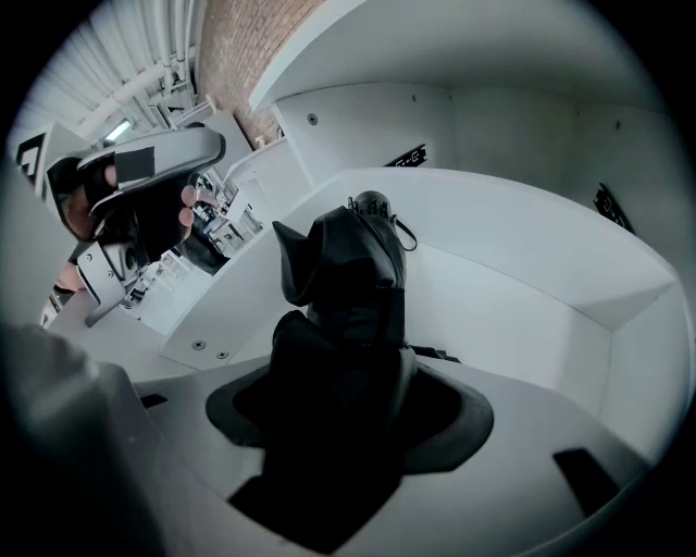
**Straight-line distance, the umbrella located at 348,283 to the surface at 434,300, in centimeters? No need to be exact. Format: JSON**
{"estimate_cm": 8}

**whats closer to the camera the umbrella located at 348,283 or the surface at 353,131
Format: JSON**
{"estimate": "umbrella located at 348,283"}

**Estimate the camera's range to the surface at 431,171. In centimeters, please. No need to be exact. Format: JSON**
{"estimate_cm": 11}

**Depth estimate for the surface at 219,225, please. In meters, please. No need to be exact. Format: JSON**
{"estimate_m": 1.54}

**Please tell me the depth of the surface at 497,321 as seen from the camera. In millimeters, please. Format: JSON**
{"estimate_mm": 97}

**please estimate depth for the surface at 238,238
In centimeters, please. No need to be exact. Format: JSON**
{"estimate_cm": 204}

